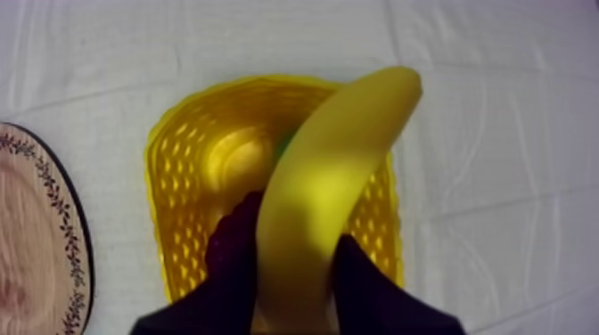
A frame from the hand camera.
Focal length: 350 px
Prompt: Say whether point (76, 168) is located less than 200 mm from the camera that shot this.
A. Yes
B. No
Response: B

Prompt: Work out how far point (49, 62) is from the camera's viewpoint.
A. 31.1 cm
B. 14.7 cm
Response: A

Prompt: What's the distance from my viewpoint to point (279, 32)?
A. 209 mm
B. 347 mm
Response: B

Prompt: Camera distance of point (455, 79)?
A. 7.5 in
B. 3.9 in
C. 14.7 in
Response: C

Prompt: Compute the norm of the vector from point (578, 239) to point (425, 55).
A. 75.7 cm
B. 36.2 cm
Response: B

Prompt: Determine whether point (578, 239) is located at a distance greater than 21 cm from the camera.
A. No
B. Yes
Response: B

